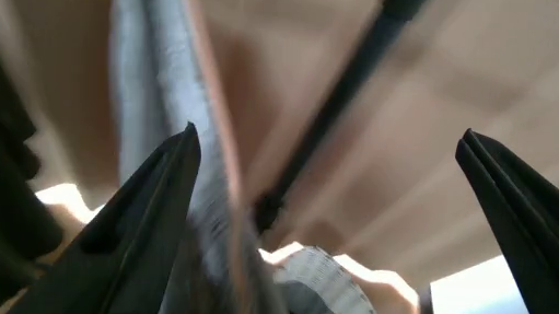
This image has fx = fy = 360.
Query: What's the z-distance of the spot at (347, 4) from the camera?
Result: 41.9 cm.
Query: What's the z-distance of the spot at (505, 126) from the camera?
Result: 61.4 cm.
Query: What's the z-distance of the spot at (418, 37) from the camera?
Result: 45.5 cm.
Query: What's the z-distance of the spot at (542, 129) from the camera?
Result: 61.4 cm.
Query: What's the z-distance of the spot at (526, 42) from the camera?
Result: 44.9 cm.
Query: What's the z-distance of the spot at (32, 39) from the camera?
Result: 48.5 cm.
